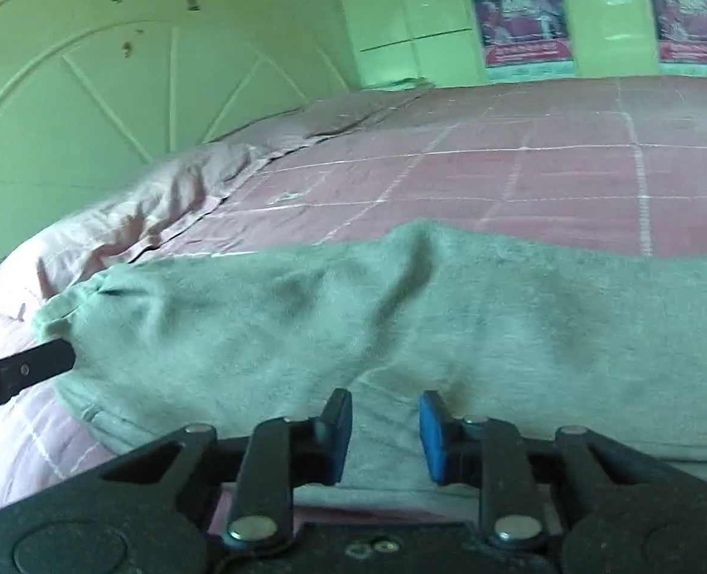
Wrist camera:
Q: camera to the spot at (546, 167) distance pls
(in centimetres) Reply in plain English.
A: 48cm or so.
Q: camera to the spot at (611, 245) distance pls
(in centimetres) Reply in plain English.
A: 31cm or so.
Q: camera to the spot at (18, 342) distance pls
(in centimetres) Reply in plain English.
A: 46cm or so.
